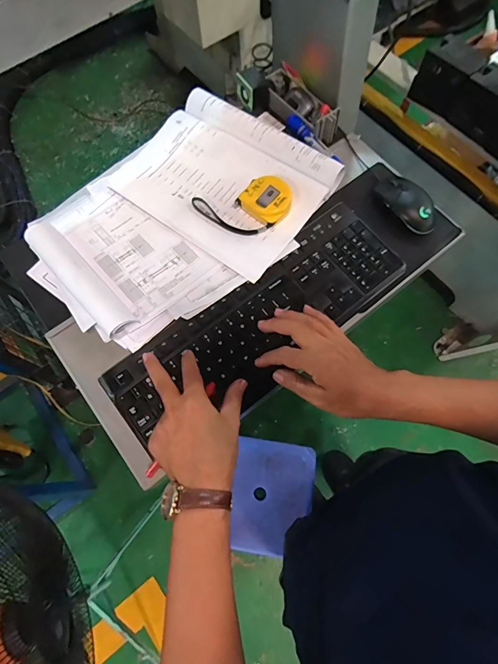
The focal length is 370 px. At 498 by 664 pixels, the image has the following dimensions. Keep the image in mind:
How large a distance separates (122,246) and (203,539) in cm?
41.5

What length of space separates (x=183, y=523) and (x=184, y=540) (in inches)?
0.62

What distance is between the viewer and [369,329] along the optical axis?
1.65 m

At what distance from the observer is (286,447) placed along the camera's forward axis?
0.97m

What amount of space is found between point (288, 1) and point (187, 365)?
2.033 feet

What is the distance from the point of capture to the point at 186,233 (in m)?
0.56

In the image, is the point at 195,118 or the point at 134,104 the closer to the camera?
the point at 195,118

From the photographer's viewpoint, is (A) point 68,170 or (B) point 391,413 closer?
(B) point 391,413

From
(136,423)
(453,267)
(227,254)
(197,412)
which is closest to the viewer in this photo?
(197,412)

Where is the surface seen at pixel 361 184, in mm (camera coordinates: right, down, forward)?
(189, -246, 620)

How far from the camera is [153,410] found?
48.1 centimetres

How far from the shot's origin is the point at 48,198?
6.752ft

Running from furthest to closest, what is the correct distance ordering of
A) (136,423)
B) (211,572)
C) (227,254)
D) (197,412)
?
(227,254)
(136,423)
(197,412)
(211,572)

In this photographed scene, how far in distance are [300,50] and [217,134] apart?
0.709ft

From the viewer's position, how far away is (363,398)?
0.41m

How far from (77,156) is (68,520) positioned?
1976mm

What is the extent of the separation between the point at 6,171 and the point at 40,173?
0.567ft

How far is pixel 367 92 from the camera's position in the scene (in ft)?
4.52

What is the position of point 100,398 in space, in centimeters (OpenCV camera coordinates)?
(-19.9, 8.8, 49.5)

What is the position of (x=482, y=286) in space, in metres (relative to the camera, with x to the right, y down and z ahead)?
(0.923, -0.182, 1.469)

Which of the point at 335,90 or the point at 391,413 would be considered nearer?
the point at 391,413

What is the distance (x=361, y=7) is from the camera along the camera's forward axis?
549mm

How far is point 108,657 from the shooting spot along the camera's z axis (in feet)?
4.37
